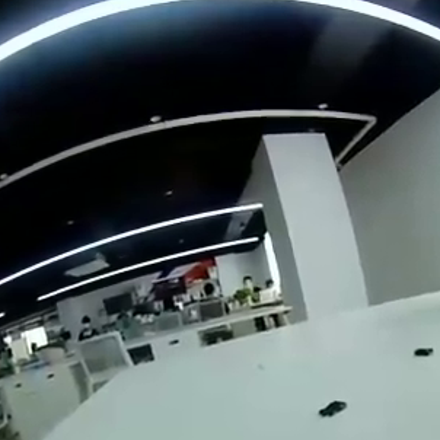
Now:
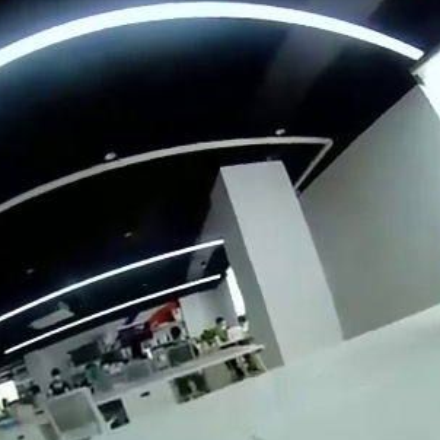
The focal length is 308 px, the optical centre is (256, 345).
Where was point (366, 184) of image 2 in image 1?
[410, 163]
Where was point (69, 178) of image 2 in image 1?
[110, 135]
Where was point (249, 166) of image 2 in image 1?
[292, 136]
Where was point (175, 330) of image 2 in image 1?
[209, 287]
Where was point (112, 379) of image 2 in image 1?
[143, 328]
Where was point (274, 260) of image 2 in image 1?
[312, 228]
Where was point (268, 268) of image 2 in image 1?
[306, 236]
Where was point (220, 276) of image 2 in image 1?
[258, 239]
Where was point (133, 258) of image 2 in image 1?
[172, 215]
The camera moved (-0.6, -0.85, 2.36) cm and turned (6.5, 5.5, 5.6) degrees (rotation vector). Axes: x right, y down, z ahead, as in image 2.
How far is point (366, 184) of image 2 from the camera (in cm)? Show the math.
In image 1: (410, 163)
Lens distortion: too large to triangulate
Estimated depth ≈ 295.1 cm
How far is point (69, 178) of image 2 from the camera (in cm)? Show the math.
In image 1: (110, 135)
Lens distortion: too large to triangulate
Estimated depth ≈ 226.4 cm
